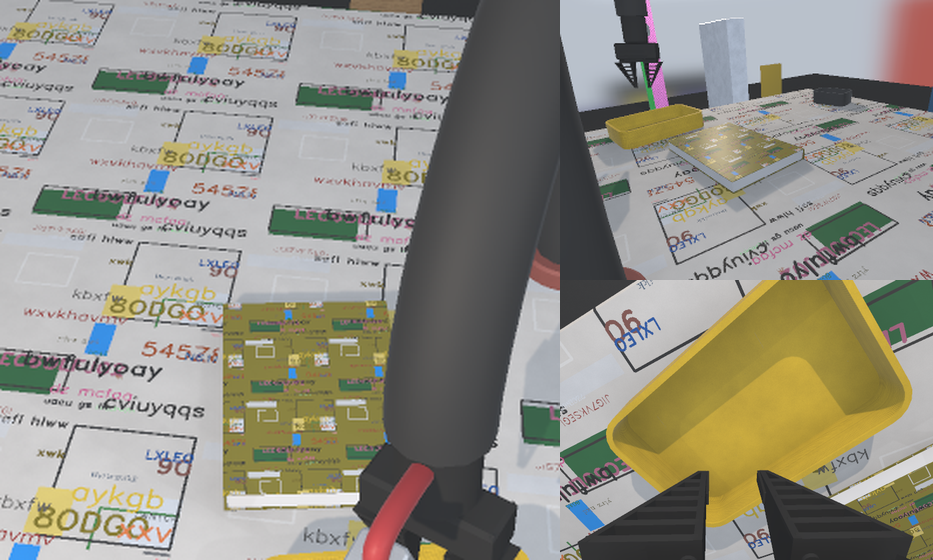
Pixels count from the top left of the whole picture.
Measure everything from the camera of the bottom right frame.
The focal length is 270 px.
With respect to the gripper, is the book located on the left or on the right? right
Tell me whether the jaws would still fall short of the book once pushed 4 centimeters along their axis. yes
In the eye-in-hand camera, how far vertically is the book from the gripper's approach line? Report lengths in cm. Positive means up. -8.5
